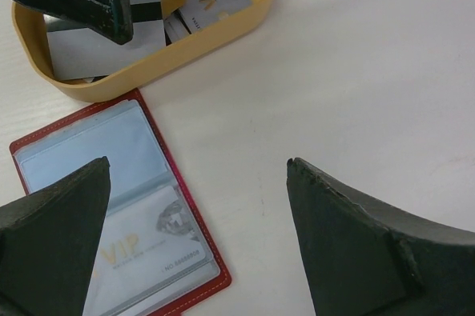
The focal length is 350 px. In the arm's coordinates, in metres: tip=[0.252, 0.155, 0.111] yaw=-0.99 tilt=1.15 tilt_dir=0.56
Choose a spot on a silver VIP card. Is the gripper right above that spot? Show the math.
Silver VIP card: pixel (151, 251)
Spot straight below the gripper: (194, 185)
Offset right in the picture ≈ -0.028 m
Offset up in the picture ≈ -0.045 m
Picture right, in the arm's axes = (cos(yaw), sin(yaw)) = (cos(-0.99), sin(-0.99)) = (0.549, -0.836)
Picture up, in the arm's axes = (-sin(yaw), cos(yaw)) = (0.836, 0.549)
Move = offset right × picture right + offset up × picture up = -0.028 × (0.549, -0.836) + (-0.045) × (0.836, 0.549) = (-0.053, -0.001) m
Target = tip + move = (0.252, 0.155) + (-0.053, -0.001) = (0.199, 0.154) m
Length of the move = √((-0.053)² + (-0.001)²) = 0.053 m
Lined up (within 0.02 m)? 0.053 ≥ 0.02, so no
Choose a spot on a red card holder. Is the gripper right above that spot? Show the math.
Red card holder: pixel (62, 123)
Spot straight below the gripper: (194, 185)
Offset right in the picture ≈ -0.099 m
Offset up in the picture ≈ 0.046 m
Picture right, in the arm's axes = (cos(yaw), sin(yaw)) = (cos(-0.99), sin(-0.99)) = (0.549, -0.836)
Picture up, in the arm's axes = (-sin(yaw), cos(yaw)) = (0.836, 0.549)
Move = offset right × picture right + offset up × picture up = -0.099 × (0.549, -0.836) + 0.046 × (0.836, 0.549) = (-0.016, 0.108) m
Target = tip + move = (0.252, 0.155) + (-0.016, 0.108) = (0.236, 0.263) m
Length of the move = √((-0.016)² + 0.108²) = 0.109 m
Lined up (within 0.02 m)? 0.109 ≥ 0.02, so no
